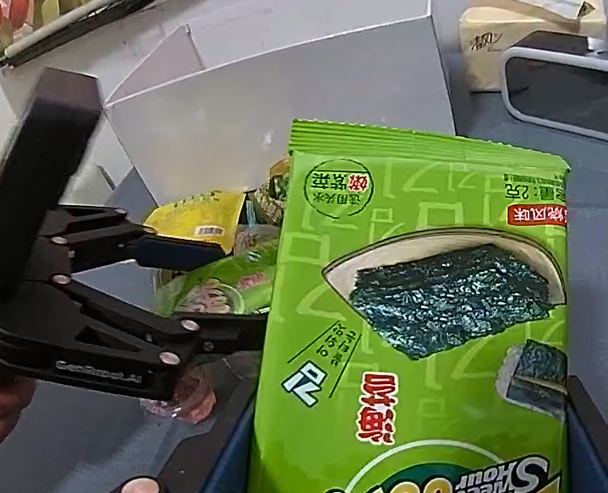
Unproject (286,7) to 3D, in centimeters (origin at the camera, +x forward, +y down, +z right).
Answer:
(53.3, -26.3, -2.8)

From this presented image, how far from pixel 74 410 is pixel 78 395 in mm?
13

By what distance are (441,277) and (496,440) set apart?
38 millimetres

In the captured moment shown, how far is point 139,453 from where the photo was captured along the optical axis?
0.29 metres

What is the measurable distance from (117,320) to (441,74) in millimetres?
277

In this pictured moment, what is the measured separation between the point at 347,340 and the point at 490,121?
0.37 m

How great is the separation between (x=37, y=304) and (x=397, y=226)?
0.15 m

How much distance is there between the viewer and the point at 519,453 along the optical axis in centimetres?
9.2

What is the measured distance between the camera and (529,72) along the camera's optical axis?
0.37m

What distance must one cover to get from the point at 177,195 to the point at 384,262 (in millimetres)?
392

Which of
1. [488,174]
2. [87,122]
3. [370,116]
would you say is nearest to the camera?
[488,174]

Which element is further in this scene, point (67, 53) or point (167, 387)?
point (67, 53)

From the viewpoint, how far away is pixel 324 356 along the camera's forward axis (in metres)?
0.11

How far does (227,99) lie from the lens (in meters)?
0.40

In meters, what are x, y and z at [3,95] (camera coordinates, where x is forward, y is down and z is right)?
(0.974, -0.322, -0.675)

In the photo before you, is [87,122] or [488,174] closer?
[488,174]

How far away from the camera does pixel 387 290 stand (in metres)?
0.11

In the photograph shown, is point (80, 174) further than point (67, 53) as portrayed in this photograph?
Yes

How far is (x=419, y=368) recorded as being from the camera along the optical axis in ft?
0.34

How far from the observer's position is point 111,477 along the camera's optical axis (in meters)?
0.29

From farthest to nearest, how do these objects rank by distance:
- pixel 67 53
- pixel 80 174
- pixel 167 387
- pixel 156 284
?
pixel 80 174, pixel 67 53, pixel 156 284, pixel 167 387

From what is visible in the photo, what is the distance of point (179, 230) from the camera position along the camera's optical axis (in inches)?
15.08

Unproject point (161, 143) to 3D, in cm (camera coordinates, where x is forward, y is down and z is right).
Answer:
(43.9, -8.8, -12.6)
